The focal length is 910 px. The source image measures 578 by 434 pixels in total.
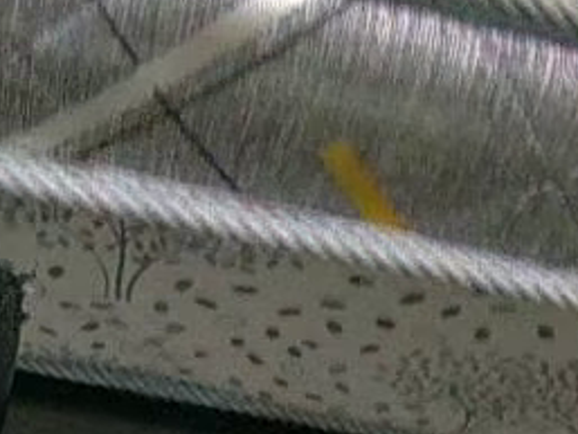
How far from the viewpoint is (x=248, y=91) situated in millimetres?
220

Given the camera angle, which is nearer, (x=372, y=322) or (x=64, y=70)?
(x=64, y=70)

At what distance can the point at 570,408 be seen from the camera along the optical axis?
0.995 feet

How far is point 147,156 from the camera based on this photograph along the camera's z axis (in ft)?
0.760

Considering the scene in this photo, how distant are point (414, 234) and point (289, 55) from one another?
60 mm

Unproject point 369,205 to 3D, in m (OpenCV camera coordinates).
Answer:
(0.021, -0.002, 0.238)

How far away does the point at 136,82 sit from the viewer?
0.719ft

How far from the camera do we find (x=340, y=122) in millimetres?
224

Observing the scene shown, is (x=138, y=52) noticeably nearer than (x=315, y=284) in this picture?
Yes

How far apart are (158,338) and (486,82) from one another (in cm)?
14.3

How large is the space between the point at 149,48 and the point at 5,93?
38 millimetres

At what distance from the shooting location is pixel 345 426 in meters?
0.354

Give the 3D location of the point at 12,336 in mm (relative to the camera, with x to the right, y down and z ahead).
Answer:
(-30, 13, 97)

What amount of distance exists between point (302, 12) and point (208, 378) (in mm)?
160

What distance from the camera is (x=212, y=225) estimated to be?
0.793ft

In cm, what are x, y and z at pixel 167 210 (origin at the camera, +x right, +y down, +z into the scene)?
(-3.2, -0.1, 24.0)

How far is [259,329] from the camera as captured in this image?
0.941 ft

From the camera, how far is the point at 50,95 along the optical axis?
0.726 feet

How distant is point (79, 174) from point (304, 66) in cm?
6.5

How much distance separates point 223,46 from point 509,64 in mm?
67
